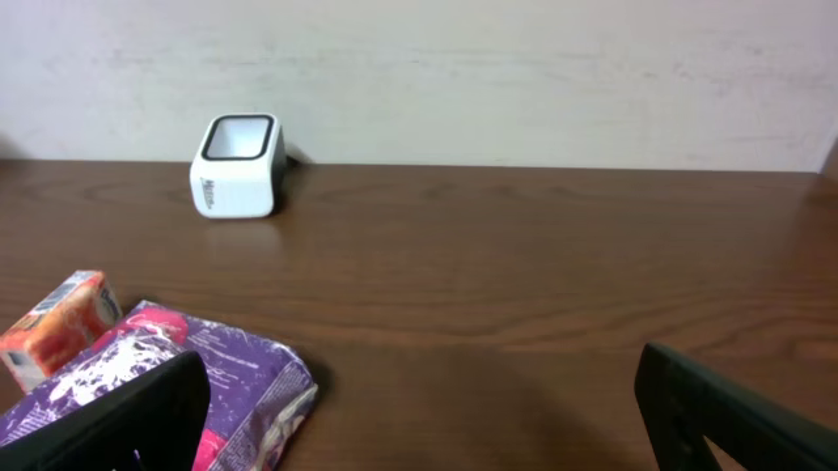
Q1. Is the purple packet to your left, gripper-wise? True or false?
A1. True.

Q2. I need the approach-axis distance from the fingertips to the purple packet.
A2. 3.7 inches.

